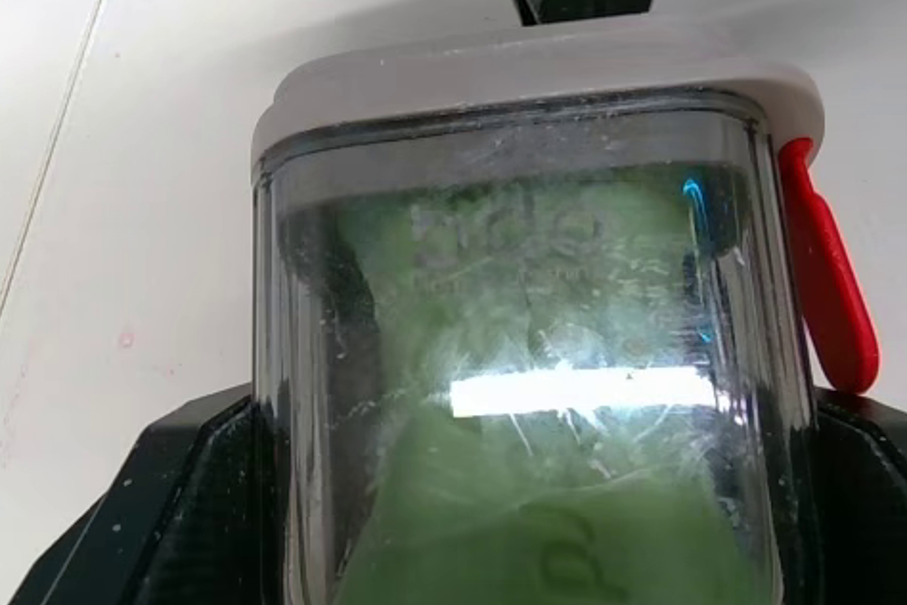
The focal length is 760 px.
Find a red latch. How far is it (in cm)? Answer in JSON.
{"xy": [825, 297], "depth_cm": 8.7}
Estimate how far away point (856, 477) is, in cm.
7.6
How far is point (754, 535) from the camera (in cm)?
7.3
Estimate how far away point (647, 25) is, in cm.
8.6
